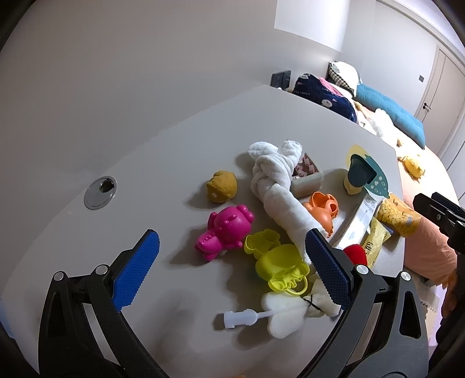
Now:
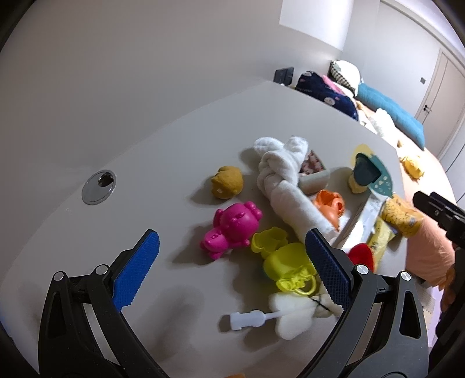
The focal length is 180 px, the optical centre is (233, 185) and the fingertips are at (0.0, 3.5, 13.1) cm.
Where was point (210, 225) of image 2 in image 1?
[205, 228]
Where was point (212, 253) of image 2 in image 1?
[206, 254]
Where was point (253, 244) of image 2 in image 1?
[246, 246]
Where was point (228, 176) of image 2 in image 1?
[222, 181]
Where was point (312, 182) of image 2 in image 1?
[306, 185]
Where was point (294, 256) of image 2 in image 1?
[286, 257]
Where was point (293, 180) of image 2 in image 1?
[285, 183]
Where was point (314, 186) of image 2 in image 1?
[307, 188]
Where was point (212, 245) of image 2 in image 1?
[206, 246]
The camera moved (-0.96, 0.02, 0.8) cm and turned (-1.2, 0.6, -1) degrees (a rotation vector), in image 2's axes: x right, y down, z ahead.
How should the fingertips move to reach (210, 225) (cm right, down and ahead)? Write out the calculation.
Match in image 1: (205, 228)
Lens distortion: small
With the camera's turn undone = (205, 228) rotated by (1.2, -0.6, 1) degrees = (202, 224)
Shift in x = 202 - 210 = -8 px, too small to triangulate
Estimated depth ≈ 19.7 cm
Right of the camera = (x - centre x) × depth / focal length = (210 - 233) × 19.7 / 180 = -2.5 cm
Down from the camera = (y - centre y) × depth / focal length = (225 - 185) × 19.7 / 180 = 4.4 cm
Offset = (right, down, depth) - fingertips = (-2.5, 4.4, 19.7) - (0.0, 3.5, 13.1) = (-2.5, 0.9, 6.6) cm
Would closing now pinch that exact spot? no
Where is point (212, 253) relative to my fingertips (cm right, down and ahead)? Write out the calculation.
Match in image 1: (206, 254)
Lens distortion: small
With the camera's turn undone = (206, 254) rotated by (1.2, -0.6, 1) degrees = (203, 249)
Shift in x = 203 - 212 = -9 px, too small to triangulate
Estimated depth ≈ 16.0 cm
Right of the camera ≈ -2.0 cm
Down from the camera ≈ 6.4 cm
Offset = (right, down, depth) - fingertips = (-2.0, 6.4, 16.0) - (0.0, 3.5, 13.1) = (-2.0, 2.9, 2.9) cm
Would closing now pinch that exact spot? no
